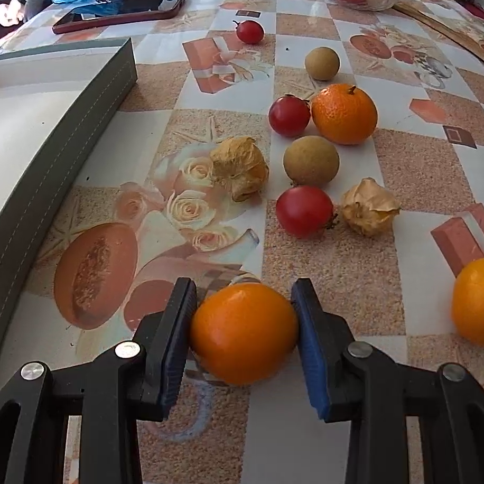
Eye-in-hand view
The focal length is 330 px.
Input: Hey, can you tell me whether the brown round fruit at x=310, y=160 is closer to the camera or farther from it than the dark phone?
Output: Closer
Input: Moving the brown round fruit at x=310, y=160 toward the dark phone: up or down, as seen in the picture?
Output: Up
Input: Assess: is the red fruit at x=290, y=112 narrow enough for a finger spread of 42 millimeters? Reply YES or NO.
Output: YES
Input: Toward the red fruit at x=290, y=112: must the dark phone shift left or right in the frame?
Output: Right
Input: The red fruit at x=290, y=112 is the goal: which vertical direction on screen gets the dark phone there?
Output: Down
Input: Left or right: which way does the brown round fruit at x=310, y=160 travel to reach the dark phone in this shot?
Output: Left
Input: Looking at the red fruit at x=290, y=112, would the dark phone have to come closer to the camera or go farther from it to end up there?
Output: Closer
